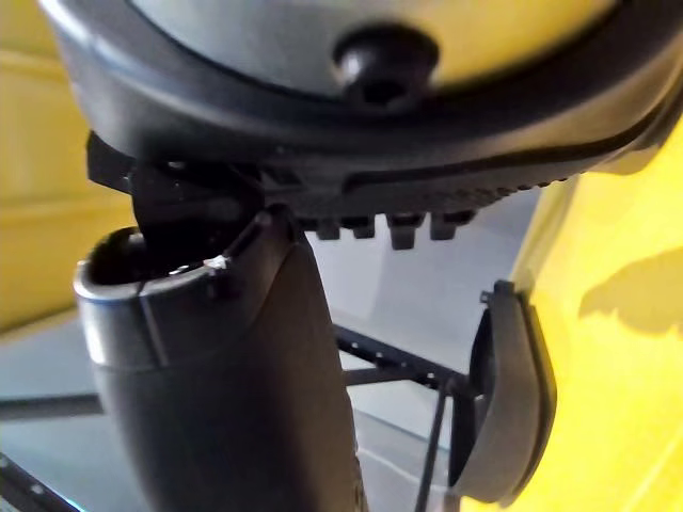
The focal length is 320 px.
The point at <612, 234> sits 8.1 inches from the camera.
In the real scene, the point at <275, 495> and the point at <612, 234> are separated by 9.4 inches, point to point.
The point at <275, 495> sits 2.6 inches from the camera.
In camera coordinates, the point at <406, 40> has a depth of 1.7 inches.
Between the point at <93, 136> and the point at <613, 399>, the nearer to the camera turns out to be the point at <93, 136>.
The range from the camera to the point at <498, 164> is 2.6 inches.
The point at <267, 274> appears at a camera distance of 2.5 inches.
